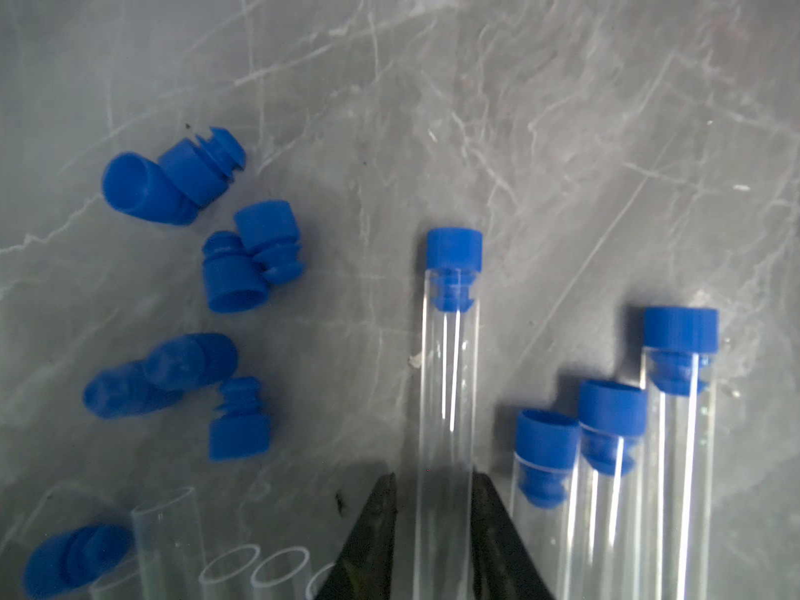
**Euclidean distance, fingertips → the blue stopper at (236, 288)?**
8 centimeters

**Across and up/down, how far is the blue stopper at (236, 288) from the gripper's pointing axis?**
left: 6 centimeters, then up: 5 centimeters

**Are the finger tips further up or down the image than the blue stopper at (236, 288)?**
down

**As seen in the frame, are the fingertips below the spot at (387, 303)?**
yes

